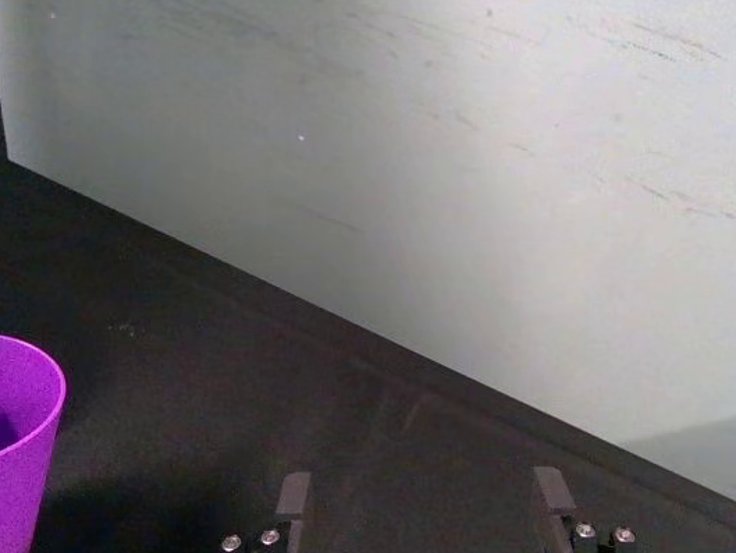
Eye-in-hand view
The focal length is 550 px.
[INFO] distance camera to the surface at (522, 240): 66.7 cm
[INFO] distance camera to the surface at (703, 371): 64.6 cm
[INFO] distance camera to the surface at (516, 190): 64.9 cm
[INFO] distance camera to the surface at (340, 500): 29.0 cm
